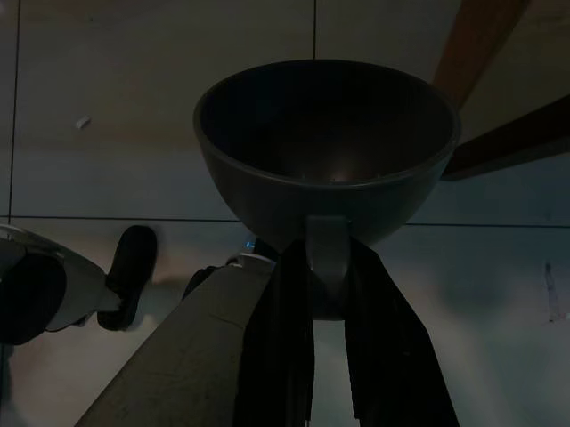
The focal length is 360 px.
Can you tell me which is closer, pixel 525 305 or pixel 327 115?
pixel 327 115

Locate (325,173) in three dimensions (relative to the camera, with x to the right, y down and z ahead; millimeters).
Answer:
(22, -17, 193)

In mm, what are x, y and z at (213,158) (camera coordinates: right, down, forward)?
(-23, -15, 113)

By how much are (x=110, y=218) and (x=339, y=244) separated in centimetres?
64.8

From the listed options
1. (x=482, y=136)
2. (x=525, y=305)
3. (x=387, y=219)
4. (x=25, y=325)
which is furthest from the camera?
(x=525, y=305)

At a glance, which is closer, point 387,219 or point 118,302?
point 387,219

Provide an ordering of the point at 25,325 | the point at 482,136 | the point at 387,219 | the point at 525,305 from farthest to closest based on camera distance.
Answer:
the point at 525,305
the point at 482,136
the point at 25,325
the point at 387,219

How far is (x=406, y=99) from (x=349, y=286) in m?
0.10

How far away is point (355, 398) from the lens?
0.07 meters

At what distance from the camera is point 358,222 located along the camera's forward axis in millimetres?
109

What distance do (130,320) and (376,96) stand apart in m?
0.62

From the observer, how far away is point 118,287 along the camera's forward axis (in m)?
0.61

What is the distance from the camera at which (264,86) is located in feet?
0.55

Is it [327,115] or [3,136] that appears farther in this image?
[3,136]

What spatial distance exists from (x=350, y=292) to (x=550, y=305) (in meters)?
0.73

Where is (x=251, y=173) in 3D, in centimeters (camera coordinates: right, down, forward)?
(-0.9, -0.9, 10.2)

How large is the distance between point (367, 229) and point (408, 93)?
7.6 cm

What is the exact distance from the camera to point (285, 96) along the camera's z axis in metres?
0.17

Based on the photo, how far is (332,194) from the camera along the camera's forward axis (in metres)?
0.10

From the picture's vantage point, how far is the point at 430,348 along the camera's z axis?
6.8 centimetres

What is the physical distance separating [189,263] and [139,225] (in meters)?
0.12

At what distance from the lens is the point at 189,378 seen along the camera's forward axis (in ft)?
0.41

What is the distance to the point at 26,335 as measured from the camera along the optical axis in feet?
1.10
